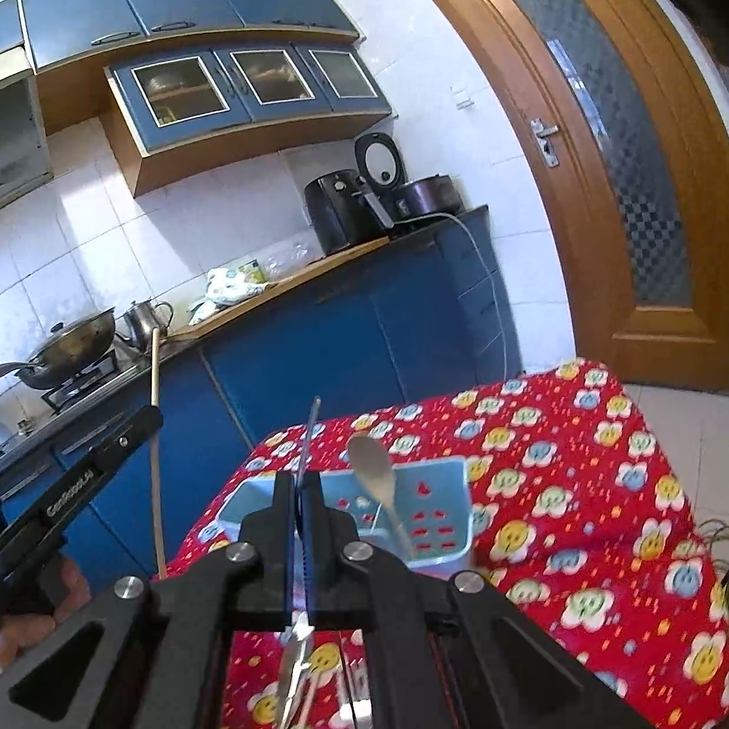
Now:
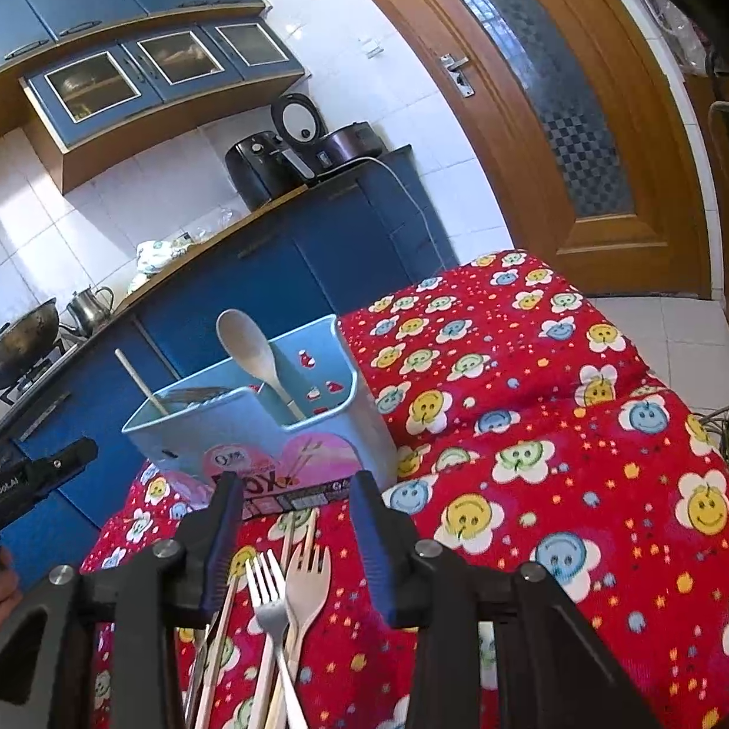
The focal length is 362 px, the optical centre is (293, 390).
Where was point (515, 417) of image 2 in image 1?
[582, 557]
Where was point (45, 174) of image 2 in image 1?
[117, 171]
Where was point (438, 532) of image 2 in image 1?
hidden
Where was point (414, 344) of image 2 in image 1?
[501, 460]
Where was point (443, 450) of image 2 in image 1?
[518, 579]
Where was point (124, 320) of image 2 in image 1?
[189, 352]
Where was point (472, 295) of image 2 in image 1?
[557, 413]
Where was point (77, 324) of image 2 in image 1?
[132, 334]
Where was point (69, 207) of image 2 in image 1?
[139, 211]
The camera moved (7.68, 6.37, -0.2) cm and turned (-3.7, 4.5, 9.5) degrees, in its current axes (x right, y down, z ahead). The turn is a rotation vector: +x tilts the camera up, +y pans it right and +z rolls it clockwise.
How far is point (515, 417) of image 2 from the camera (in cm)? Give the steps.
Same point in image 1: (582, 557)
Lens distortion: too large to triangulate
Estimated depth ≈ 22.4 cm
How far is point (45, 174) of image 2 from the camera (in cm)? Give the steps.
Same point in image 1: (117, 171)
Lens distortion: too large to triangulate
Estimated depth ≈ 90.8 cm
